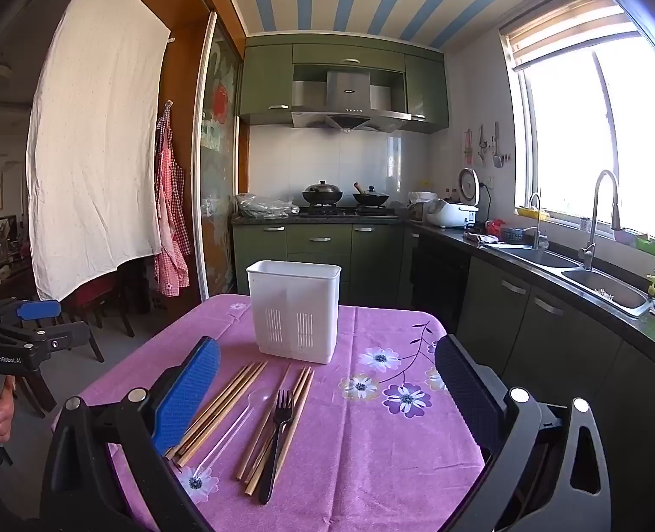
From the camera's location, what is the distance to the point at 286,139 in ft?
7.085

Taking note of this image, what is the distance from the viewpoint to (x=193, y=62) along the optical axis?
99.0 centimetres

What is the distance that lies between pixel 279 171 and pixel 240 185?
37.9cm

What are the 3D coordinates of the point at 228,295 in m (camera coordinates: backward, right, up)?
(-0.692, -0.274, -0.080)

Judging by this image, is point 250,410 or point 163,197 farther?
point 163,197

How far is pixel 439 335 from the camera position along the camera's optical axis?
0.503 meters

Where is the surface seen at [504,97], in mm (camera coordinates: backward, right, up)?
(-1194, 1193, 1130)

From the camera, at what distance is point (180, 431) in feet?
0.224

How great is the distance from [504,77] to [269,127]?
198.2 cm

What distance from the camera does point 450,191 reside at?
1.968 metres

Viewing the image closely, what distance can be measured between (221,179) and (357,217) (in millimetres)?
995

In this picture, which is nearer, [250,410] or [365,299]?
[250,410]

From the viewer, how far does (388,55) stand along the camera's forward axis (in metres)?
1.640

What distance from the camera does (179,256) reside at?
1.234 meters

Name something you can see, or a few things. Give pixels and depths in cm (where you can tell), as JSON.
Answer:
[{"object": "black fork", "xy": [279, 430], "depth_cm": 27.4}, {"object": "white plastic utensil holder", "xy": [294, 312], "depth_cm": 39.8}, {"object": "clear plastic spoon", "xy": [236, 425]}, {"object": "sink counter", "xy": [583, 276]}, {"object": "pink flowered cloth", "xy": [368, 454], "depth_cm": 24.6}, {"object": "hanging white sheet", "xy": [95, 156]}]

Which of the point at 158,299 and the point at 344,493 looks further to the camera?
the point at 158,299

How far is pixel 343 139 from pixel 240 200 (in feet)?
3.553

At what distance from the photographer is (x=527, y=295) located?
2.241ft
